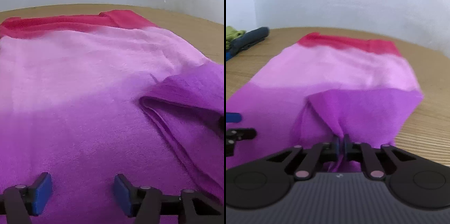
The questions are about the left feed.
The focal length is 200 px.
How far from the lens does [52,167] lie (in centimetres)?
15.2

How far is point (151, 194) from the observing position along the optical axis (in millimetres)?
94

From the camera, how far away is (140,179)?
0.158 m

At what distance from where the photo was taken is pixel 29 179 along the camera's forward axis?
142 mm

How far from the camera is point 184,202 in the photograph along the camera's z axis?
8.3 centimetres

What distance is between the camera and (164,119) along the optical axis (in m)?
0.212

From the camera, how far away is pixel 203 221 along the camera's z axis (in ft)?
0.206
